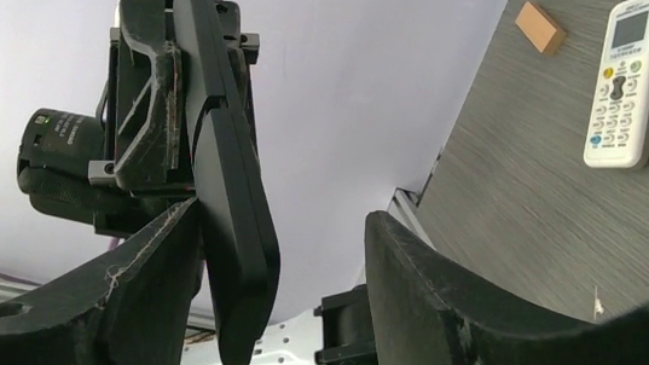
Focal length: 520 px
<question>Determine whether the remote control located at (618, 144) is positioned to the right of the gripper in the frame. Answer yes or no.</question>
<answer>Yes.</answer>
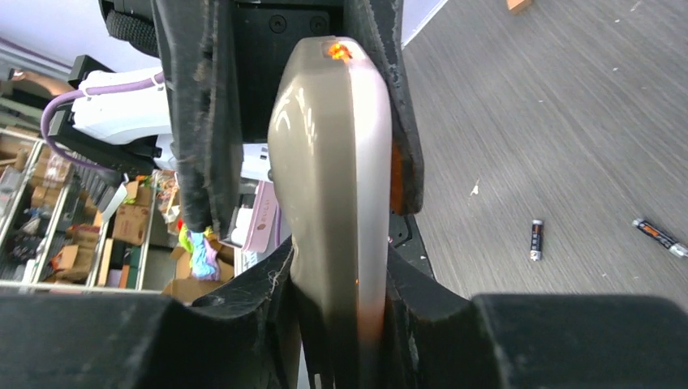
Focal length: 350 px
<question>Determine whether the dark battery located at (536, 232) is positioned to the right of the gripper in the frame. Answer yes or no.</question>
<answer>Yes.</answer>
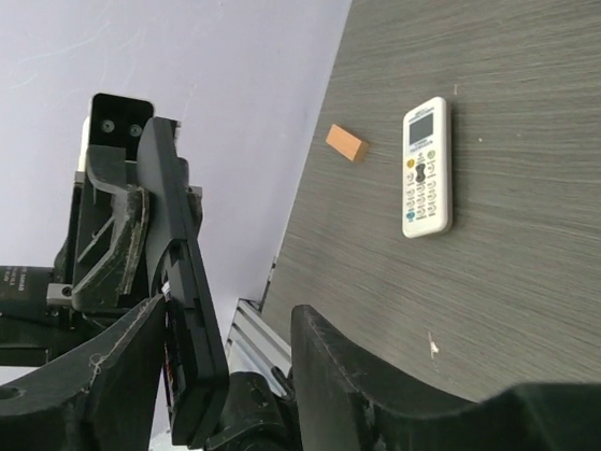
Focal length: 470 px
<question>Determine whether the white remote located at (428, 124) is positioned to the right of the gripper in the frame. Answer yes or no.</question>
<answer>Yes.</answer>
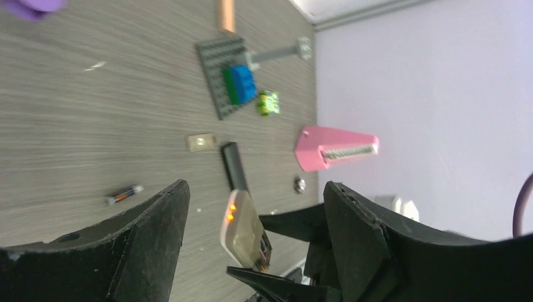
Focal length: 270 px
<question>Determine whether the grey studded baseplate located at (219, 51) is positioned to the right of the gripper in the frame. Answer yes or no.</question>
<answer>No.</answer>
